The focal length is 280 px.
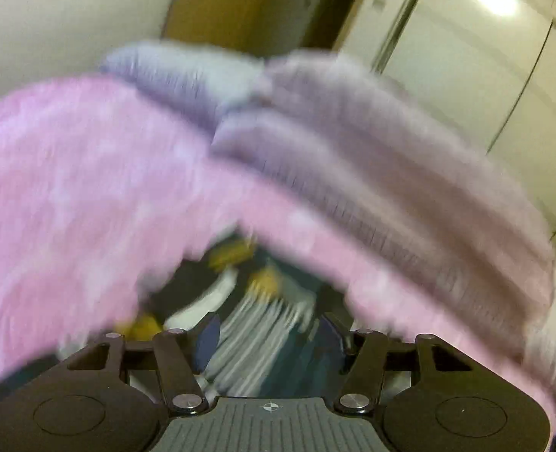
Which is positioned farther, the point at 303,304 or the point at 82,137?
the point at 82,137

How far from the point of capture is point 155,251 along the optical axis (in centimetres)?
30.3

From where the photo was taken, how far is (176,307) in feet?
0.82

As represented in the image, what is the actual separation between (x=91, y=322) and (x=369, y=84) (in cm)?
51.6

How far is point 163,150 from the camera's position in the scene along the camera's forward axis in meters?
0.47

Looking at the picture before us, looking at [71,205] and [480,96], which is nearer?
[71,205]

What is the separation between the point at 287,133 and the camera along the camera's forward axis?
1.613ft

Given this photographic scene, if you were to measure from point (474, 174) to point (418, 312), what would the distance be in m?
0.24

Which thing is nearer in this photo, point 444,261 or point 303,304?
point 303,304

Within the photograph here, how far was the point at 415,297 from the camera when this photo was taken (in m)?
0.41

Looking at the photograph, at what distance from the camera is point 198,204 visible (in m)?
0.39

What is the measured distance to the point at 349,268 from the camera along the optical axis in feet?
1.31

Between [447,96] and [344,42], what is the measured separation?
775 mm

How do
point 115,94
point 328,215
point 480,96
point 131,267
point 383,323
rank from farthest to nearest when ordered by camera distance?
point 480,96
point 115,94
point 328,215
point 383,323
point 131,267

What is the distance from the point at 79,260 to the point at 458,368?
1.070 ft

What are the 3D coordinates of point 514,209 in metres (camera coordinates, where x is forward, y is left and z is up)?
(0.343, -0.381, 0.036)

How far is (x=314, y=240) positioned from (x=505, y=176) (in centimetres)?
35.5

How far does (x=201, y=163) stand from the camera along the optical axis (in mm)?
475

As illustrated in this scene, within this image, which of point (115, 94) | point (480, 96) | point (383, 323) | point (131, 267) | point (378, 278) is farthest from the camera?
point (480, 96)

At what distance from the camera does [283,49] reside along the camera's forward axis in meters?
2.45

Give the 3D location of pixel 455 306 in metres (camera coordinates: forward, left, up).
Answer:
(0.427, -0.321, -0.139)

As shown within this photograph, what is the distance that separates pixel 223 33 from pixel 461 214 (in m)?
2.05

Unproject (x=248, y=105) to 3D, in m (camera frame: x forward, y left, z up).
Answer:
(0.516, 0.056, 0.235)
